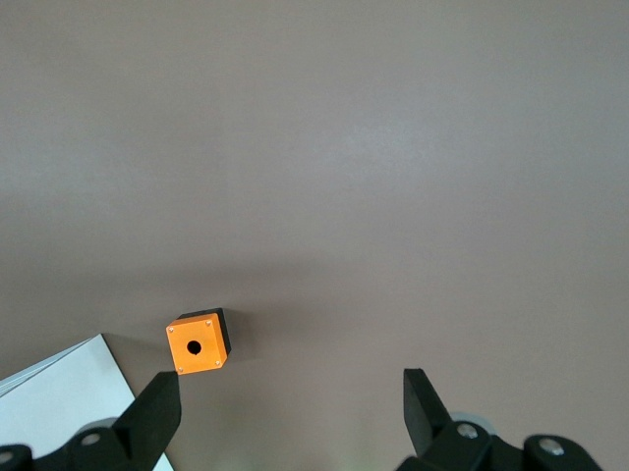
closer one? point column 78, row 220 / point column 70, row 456 point column 70, row 456
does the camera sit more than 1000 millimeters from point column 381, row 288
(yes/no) no
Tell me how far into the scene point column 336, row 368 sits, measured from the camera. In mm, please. 634 millimeters
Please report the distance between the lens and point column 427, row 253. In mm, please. 610 millimeters
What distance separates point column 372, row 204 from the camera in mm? 602 millimeters
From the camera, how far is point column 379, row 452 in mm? 651 millimeters
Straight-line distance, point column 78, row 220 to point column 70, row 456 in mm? 613 millimeters
